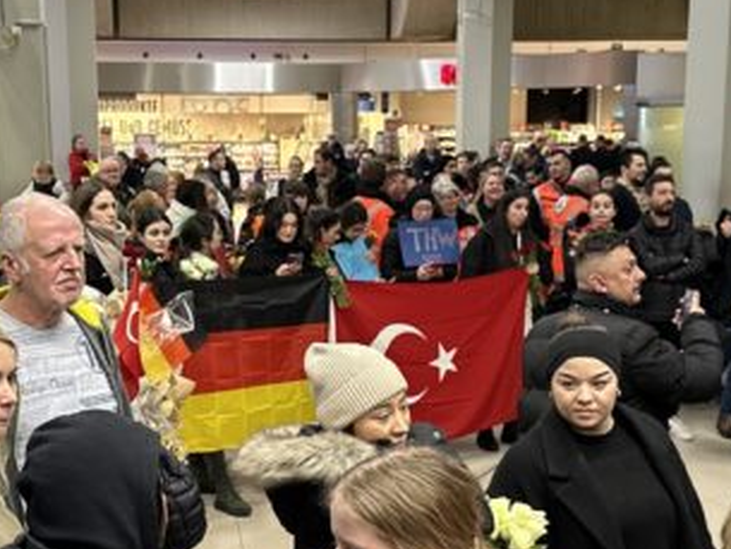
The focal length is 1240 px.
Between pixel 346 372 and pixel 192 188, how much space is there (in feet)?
24.0

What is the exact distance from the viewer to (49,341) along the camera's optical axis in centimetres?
379

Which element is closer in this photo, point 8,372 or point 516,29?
point 8,372

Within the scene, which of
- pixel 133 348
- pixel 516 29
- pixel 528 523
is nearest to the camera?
pixel 528 523

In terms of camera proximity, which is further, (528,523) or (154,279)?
(154,279)

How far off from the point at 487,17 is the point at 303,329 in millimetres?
12605

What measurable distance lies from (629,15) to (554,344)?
21399 mm

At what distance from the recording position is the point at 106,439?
2022 mm

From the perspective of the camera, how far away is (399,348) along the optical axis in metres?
7.62

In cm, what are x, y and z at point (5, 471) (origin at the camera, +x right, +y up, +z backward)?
(-101, -55, -343)

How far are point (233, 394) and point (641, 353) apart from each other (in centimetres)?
366

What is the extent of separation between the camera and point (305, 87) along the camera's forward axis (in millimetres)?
24695

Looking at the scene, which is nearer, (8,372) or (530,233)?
(8,372)

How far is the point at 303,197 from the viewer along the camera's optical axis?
11.0 meters

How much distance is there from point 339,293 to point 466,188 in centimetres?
632

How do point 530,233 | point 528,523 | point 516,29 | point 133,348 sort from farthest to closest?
point 516,29
point 530,233
point 133,348
point 528,523

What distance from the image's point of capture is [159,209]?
7.22m

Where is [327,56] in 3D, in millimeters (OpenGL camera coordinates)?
(-790, 4429, -25265)

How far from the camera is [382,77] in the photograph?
24.5 meters

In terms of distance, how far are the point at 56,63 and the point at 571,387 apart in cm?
1565

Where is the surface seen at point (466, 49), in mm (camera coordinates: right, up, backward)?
(1548, 3482, -19328)

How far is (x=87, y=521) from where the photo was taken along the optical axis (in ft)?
6.50

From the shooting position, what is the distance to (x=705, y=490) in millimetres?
7280
